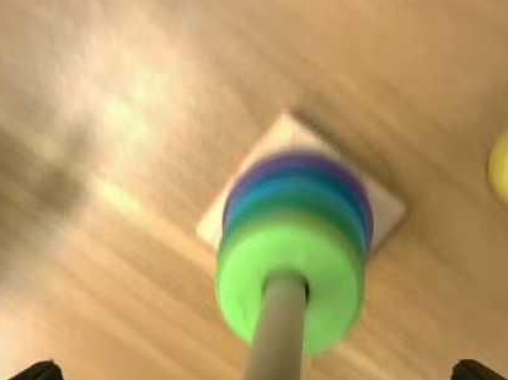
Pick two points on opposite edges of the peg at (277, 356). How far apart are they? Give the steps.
Physical size ~ 1.4 cm
Edge pixels: (249, 354), (301, 359)
Size in pixels = sqrt((301 - 249)**2 + (359 - 354)**2) = 52 px
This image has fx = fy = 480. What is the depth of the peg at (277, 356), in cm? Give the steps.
Depth = focal length * physical size / size in pixels = 480 * 1.4 / 52 = 12.9 cm
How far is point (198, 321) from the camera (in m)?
0.304
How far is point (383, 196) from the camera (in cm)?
25.2
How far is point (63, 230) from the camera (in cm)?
30.1
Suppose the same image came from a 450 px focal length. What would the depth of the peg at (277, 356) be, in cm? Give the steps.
Depth = focal length * physical size / size in pixels = 450 * 1.4 / 52 = 12.1 cm
